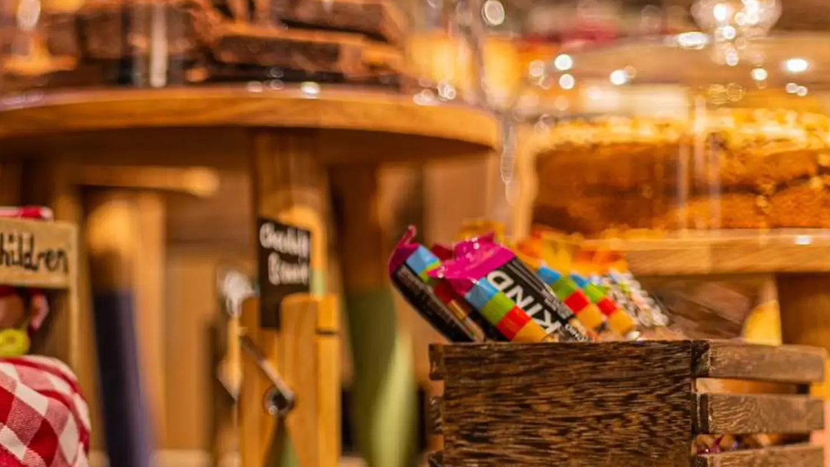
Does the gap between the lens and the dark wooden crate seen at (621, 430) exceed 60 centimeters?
yes

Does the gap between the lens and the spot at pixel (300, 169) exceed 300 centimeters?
no

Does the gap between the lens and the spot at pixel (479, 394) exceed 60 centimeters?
yes

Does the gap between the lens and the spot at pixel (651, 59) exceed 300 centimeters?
no

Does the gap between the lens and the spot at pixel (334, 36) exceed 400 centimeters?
no

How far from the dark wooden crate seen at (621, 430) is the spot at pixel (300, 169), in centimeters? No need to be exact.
30 centimeters

